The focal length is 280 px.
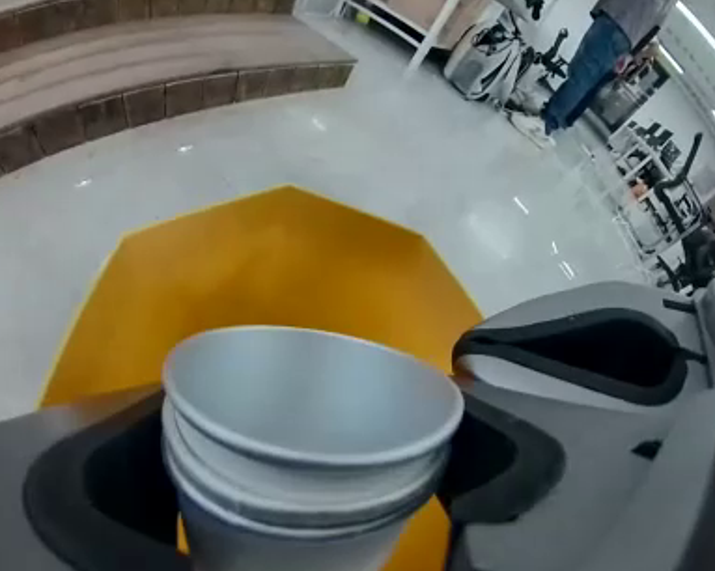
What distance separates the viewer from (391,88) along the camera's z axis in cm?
92.0

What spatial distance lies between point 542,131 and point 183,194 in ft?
6.320

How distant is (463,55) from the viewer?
1147mm

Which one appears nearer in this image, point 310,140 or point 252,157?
point 252,157

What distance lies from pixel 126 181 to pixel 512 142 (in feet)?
5.262

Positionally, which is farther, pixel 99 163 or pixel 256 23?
pixel 256 23

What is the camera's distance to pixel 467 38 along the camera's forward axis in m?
1.091

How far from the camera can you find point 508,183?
996mm

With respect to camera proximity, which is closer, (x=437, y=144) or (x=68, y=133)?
(x=68, y=133)

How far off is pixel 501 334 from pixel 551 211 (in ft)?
4.261

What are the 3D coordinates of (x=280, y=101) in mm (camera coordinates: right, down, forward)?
(-184, -475, 611)

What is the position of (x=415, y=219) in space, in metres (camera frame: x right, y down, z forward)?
(0.136, -0.151, 0.645)

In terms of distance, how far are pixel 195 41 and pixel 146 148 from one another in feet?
1.029

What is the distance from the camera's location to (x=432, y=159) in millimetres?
802

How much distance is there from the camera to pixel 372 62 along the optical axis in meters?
0.977

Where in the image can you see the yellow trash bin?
(256,264)

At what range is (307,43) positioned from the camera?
627 mm

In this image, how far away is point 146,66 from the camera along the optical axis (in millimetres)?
346
